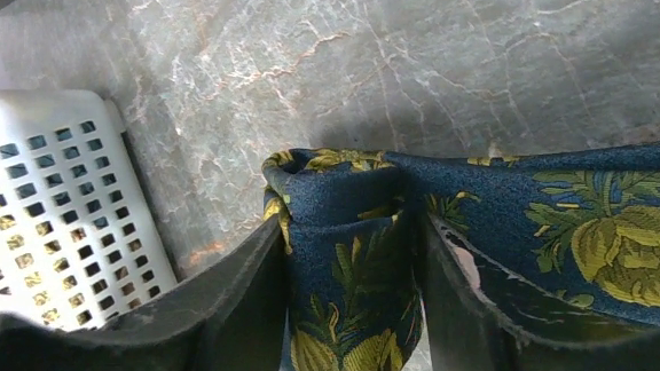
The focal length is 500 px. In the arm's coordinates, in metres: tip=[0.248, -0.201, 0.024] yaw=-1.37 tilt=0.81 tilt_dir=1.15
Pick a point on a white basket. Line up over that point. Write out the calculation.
White basket: pixel (9, 155)
Where the gripper would land: (393, 201)
Error right in the picture ≈ -0.186 m
Error up in the picture ≈ -0.016 m (measured parallel to the ground, though from here the point appears above the landing spot)
Picture right, in the arm's axes = (cos(yaw), sin(yaw)) = (cos(-1.37), sin(-1.37)) = (0.199, -0.980)
Picture up, in the arm's axes = (-sin(yaw), cos(yaw)) = (0.980, 0.199)
Move = error right · picture right + error up · picture up = -0.186 · (0.199, -0.980) + (-0.016) · (0.980, 0.199) = (-0.053, 0.179) m
New position = tip + move = (0.248, -0.201) + (-0.053, 0.179) = (0.195, -0.022) m
Distance to move = √((-0.053)² + 0.179²) = 0.187 m
Lined up before moving (within 0.02 m)? 0.187 ≥ 0.02, so no
